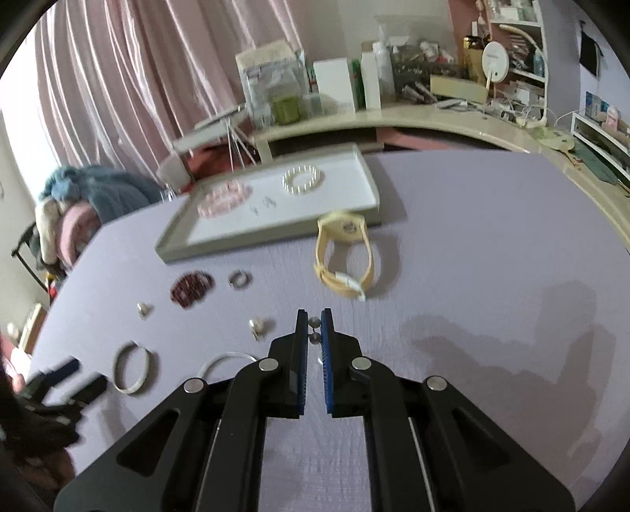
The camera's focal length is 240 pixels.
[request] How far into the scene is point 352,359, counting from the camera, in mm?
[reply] 78 mm
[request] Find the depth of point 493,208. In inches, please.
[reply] 9.4 in
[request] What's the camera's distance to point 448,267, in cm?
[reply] 20.2 cm
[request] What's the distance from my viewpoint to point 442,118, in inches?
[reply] 21.3 in
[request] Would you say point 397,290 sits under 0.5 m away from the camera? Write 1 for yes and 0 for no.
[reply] 1
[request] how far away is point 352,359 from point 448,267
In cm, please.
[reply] 16.8 cm
